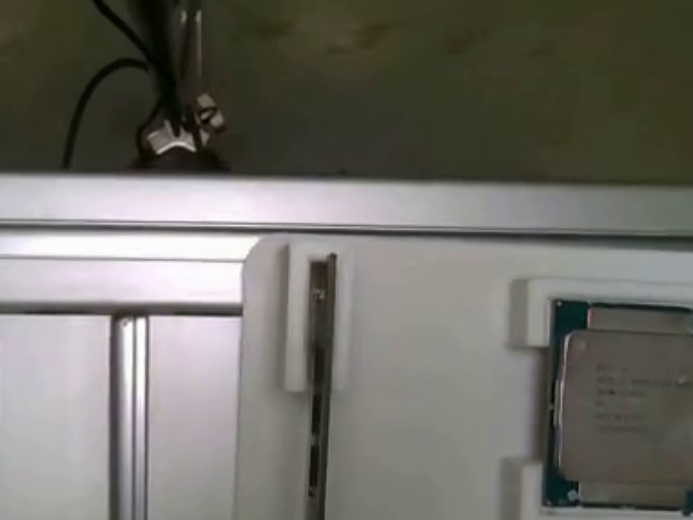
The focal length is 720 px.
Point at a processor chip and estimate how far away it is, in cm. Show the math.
Pixel: (635, 390)
Opposite edges: (629, 508), (641, 306)
Size in the image = √((641 − 629)² + (508 − 306)²) = 202 px
True size ≈ 5.1 cm
Depth = focal length × true size / size in the image = 720 × 5.1 / 202 = 18.2 cm
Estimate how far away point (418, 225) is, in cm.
19.3
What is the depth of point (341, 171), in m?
1.064
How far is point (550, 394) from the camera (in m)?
0.177
